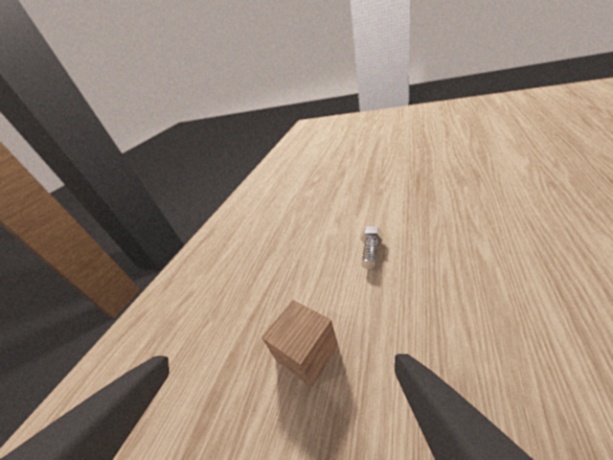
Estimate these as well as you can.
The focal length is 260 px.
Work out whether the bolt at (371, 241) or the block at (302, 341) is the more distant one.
the bolt
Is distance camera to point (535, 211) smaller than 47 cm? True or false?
true
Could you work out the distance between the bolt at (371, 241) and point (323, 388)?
13.0 cm
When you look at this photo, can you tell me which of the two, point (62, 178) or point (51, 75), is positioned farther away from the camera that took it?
point (62, 178)
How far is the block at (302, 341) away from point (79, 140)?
161.5 cm
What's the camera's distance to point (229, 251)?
30.9 cm
